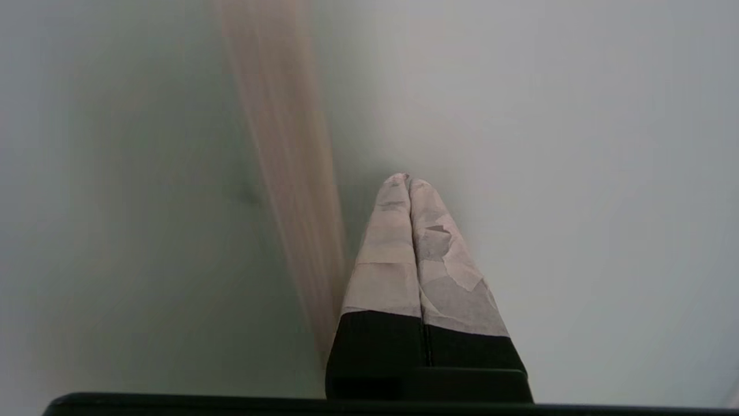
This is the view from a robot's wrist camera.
distance camera the spot at (259,232)
[millimetres]
Its depth is about 165 millimeters.
Looking at this photo, what's the depth of the spot at (323,223) in millimetres?
It's roughly 161 millimeters from the lens.
Check: the spot at (258,301) nearer than 400 millimeters to camera? Yes or no?
yes
I'd like to know the distance between the spot at (258,301) and the spot at (259,232). [millimetres]
About 31 millimeters apart.
